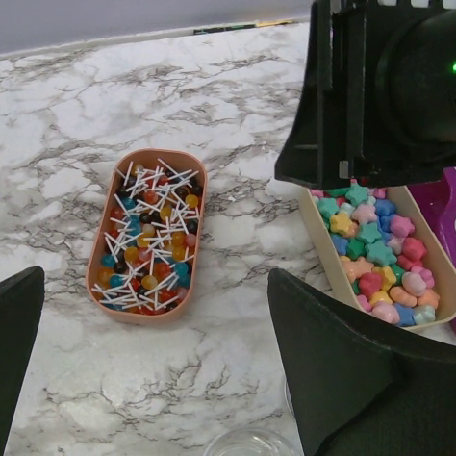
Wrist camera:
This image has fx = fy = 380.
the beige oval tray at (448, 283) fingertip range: 34 centimetres
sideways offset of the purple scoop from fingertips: Right: 28 centimetres
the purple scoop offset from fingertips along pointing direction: 18 centimetres
